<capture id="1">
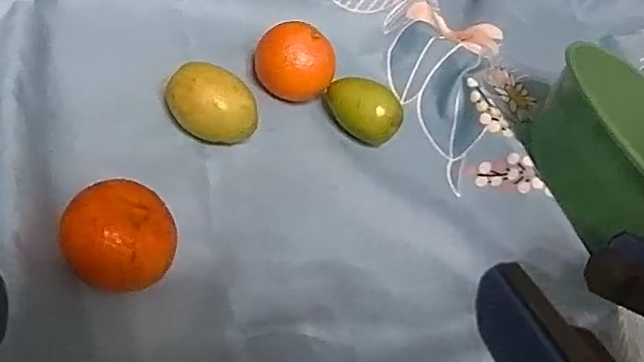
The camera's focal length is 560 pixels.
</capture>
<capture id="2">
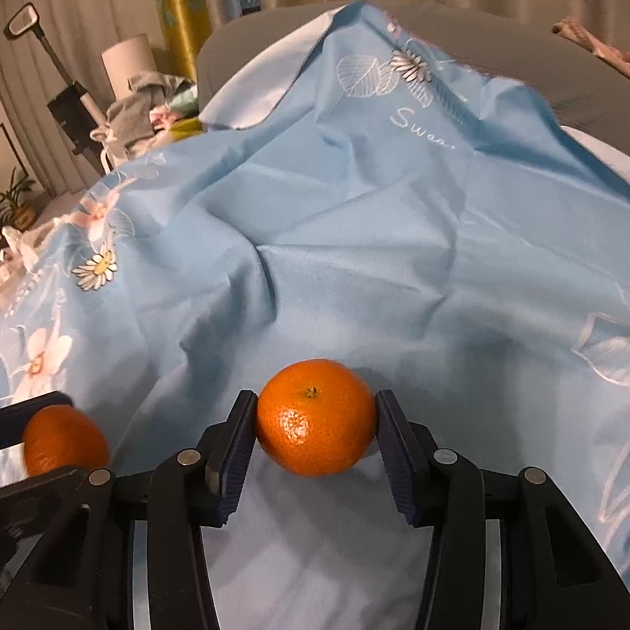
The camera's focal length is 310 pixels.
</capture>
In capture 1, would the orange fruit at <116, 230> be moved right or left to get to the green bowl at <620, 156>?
Right
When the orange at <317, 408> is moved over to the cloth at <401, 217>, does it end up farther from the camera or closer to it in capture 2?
Farther
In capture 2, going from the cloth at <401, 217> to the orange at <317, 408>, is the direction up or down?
Down
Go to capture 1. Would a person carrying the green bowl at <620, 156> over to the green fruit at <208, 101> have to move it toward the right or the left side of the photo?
Left
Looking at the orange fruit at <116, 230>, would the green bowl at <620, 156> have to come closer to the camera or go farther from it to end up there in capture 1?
Closer
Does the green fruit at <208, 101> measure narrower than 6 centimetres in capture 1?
Yes
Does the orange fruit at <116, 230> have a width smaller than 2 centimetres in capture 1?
No
